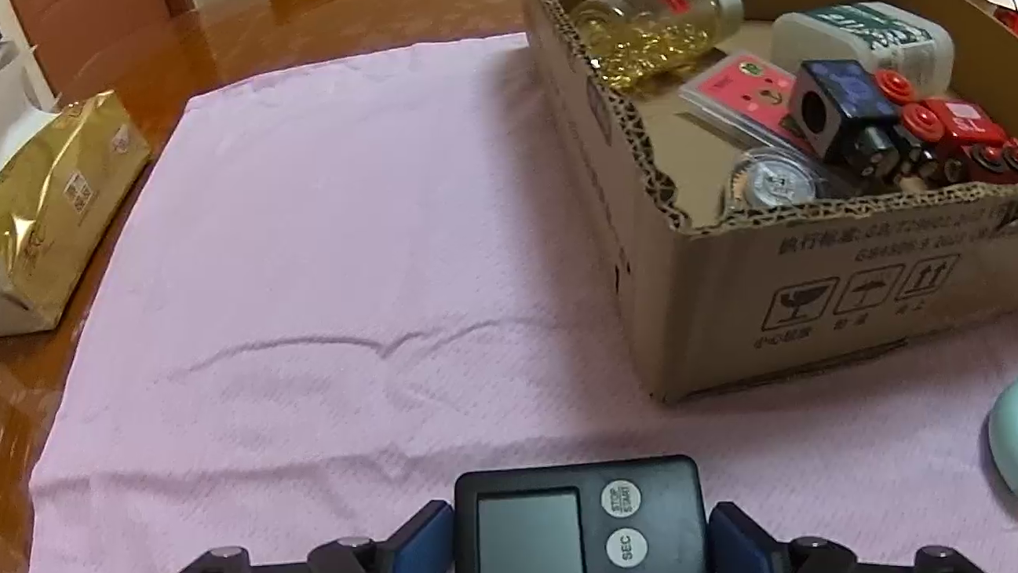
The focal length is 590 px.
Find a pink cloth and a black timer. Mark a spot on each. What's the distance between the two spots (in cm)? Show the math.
Pink cloth: at (355, 298), depth ≈ 20.4 cm
Black timer: at (581, 553), depth ≈ 14.1 cm
Gap in the image plane ≈ 11.1 cm
Depth gap = 20.4 - 14.1 = 6.3 cm
Straight-line distance = sqrt(gap in the image plane^2 + depth gap^2) = sqrt(11.1^2 + 6.3^2) = 12.8 cm
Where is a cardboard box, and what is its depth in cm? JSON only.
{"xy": [743, 298], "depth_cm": 13.9}
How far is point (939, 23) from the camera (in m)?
0.264
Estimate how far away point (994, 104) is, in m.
0.246
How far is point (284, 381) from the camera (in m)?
0.185
